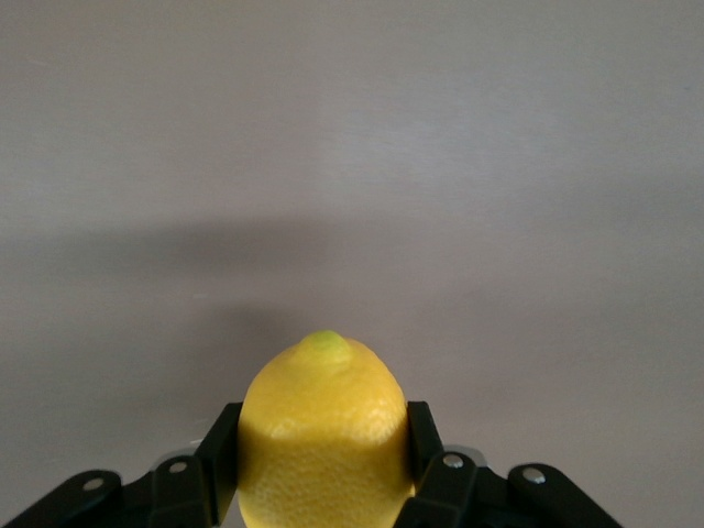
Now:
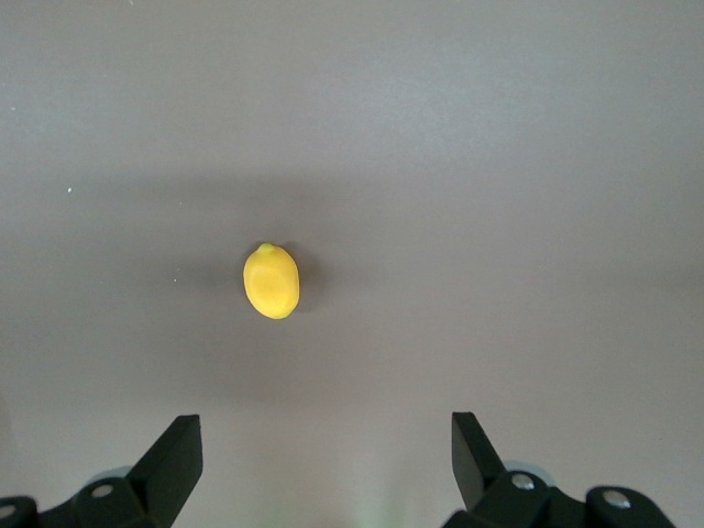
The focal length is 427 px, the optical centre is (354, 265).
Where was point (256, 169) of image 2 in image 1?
[341, 226]
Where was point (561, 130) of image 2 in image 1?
out of view
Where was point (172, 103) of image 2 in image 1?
[169, 115]
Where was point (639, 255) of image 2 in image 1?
out of view
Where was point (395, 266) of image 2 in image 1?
[605, 378]
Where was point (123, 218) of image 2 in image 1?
[85, 344]
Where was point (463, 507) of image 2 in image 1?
on the gripper
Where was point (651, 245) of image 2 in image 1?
out of view
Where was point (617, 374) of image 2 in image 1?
out of view
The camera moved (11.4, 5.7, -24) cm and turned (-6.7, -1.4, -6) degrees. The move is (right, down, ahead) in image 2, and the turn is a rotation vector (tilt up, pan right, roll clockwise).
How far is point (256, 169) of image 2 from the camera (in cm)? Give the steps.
Same point in image 1: (341, 226)
Lens distortion: small
Corrected for the turn = (341, 226) rotated by (6.7, 1.4, 6) degrees = (358, 174)
Disparity in x = 358 − 256 = 102 px
Pixels from centre = 358 − 354 = 4 px
Depth = (focal length × move right − pixels from centre × move ahead) ÷ disparity = (427 × 11.4 − 4 × (-24)) ÷ 102 = (4867.8 − (-96)) ÷ 102 = 4963.8 ÷ 102 = 48.7 cm
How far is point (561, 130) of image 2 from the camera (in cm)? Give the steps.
Same point in image 1: out of view, so can't triangulate
Depth by eye ≈ 47.0 cm
